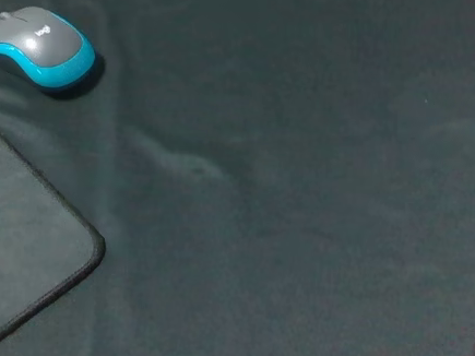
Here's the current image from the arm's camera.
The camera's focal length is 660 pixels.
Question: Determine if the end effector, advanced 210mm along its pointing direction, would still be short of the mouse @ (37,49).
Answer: yes

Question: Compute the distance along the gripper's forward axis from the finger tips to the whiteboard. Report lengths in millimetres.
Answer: I'd need a view that shows the whiteboard, and this one doesn't.

